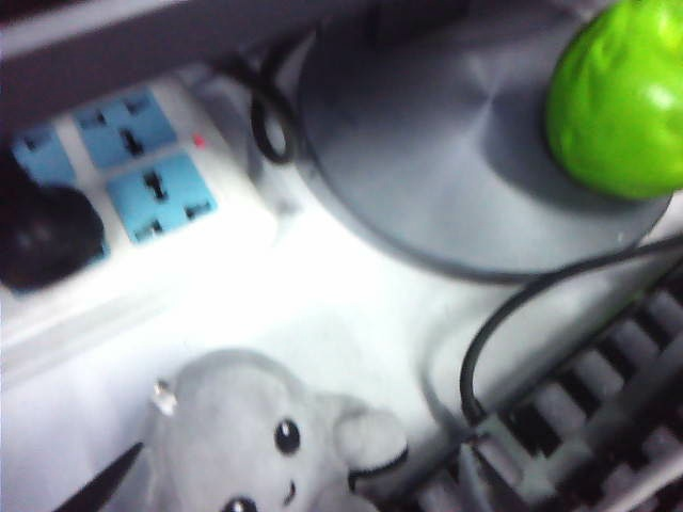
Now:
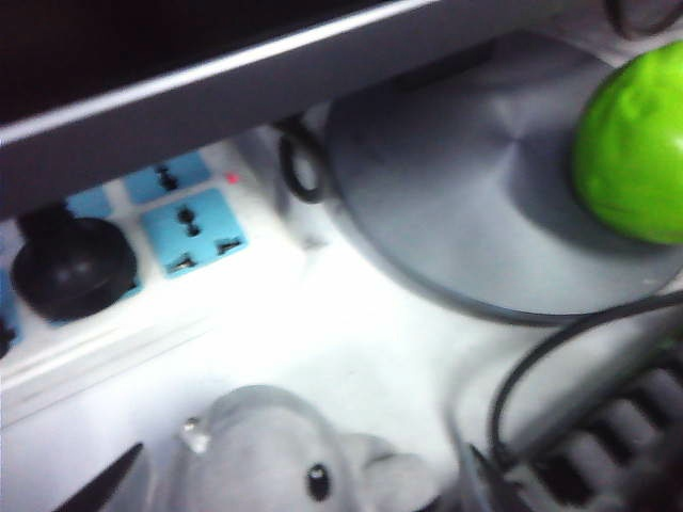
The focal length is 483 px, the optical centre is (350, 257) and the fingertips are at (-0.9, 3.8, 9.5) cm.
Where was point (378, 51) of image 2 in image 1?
out of view
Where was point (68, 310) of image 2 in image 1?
[33, 279]
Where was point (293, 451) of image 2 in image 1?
[261, 408]
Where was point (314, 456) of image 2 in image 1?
[283, 412]
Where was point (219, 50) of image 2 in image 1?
out of view
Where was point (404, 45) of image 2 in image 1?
out of view
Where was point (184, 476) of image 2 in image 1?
[153, 437]
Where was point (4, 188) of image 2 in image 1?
out of view
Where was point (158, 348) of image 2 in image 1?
[130, 317]
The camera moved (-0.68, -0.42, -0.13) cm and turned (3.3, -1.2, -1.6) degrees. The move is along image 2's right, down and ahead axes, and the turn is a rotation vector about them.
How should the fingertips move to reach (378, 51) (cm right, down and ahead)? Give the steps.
Same point in image 1: out of view, so can't triangulate
Estimated depth: about 9.6 cm
Right of the camera = (x - centre x) * depth / focal length = (378 - 350) * 9.6 / 483 = 0.6 cm
Down from the camera = (y - centre y) * depth / focal length = (51 - 257) * 9.6 / 483 = -4.1 cm
From the fingertips = (right, down, depth) - fingertips = (0.6, -4.1, 9.6) - (-0.9, 3.8, 9.5) = (1.5, -7.9, 0.1) cm
Would the fingertips close on that exact spot? no
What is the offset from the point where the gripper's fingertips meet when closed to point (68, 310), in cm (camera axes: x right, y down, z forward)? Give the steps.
Same point in image 1: (33, 279)
Lens distortion: small
Without the rotation = (33, 279) rotated by (-3.3, 1.2, 1.6) degrees = (45, 298)
Parallax in x = 45 - 68 = -23 px
Pixels from centre = 45 - 350 = -305 px
Depth = (focal length * move right - pixels from centre * move ahead) / parallax = (483 * (-0.68) - (-305) * (-0.13)) / (-23) = (-328.44 - 39.65) / (-23) = -368.09 / (-23) = 16.0 cm
Right of the camera = (x - centre x) * depth / focal length = (68 - 350) * 16.0 / 483 = -9.3 cm
Down from the camera = (y - centre y) * depth / focal length = (310 - 257) * 16.0 / 483 = 1.8 cm
From the fingertips = (right, down, depth) - fingertips = (-9.3, 1.8, 16.0) - (-0.9, 3.8, 9.5) = (-8.4, -2.0, 6.5) cm
Would the fingertips close on that exact spot? no
